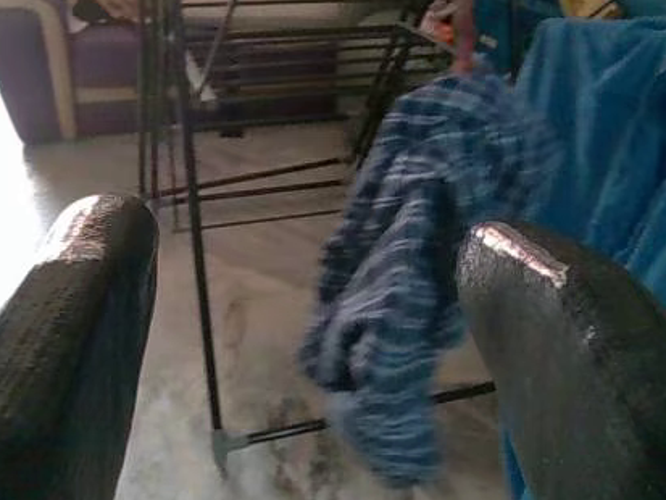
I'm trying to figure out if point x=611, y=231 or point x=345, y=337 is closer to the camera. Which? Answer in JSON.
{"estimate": "point x=345, y=337"}

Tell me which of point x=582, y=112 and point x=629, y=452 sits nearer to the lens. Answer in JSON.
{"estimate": "point x=629, y=452"}

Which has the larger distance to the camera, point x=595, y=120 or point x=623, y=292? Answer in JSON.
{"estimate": "point x=595, y=120"}

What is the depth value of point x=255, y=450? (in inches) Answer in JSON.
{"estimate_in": 41.2}

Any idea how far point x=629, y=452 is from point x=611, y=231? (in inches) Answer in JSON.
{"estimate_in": 23.1}

